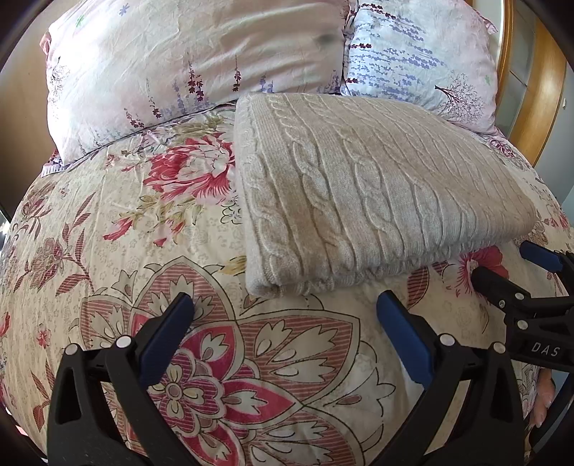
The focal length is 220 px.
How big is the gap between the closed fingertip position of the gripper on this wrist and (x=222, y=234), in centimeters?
5.3

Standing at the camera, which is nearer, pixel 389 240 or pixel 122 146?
pixel 389 240

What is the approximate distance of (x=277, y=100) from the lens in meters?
0.157

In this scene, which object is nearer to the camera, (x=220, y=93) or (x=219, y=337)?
(x=219, y=337)

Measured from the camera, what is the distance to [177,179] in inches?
7.00

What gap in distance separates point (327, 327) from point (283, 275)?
0.038 m

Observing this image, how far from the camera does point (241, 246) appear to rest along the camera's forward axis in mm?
131

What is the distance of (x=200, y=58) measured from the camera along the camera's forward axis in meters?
0.193

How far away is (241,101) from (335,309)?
20.4 centimetres

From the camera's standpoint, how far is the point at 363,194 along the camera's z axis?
10.5 cm

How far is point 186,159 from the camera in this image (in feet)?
0.648

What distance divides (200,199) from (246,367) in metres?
0.123

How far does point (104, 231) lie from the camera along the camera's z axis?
14.5cm

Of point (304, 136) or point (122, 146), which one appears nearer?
point (304, 136)

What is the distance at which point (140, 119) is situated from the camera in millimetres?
231

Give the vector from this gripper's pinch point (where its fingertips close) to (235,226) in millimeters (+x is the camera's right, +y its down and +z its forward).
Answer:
(-32, -40, 11)

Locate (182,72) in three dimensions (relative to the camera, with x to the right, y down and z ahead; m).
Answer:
(-0.130, -0.202, 0.198)

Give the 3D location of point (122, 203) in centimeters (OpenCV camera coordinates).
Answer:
(-15.2, -2.9, 16.3)

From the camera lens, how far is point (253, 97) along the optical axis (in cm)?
17.9

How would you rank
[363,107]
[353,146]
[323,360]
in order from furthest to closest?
[363,107] → [353,146] → [323,360]

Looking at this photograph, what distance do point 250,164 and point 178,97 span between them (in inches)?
8.72

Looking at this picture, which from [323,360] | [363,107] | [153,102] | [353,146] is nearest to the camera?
[323,360]

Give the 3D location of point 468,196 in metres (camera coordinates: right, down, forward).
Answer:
(0.116, -0.023, 0.102)

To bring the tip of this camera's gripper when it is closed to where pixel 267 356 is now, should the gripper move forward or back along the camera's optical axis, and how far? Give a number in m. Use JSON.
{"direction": "back", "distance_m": 0.037}

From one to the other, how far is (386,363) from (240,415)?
0.074 meters

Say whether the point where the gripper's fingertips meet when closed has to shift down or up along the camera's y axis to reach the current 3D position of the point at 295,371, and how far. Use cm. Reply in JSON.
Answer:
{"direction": "down", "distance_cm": 2.8}

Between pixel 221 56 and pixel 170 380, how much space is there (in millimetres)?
321
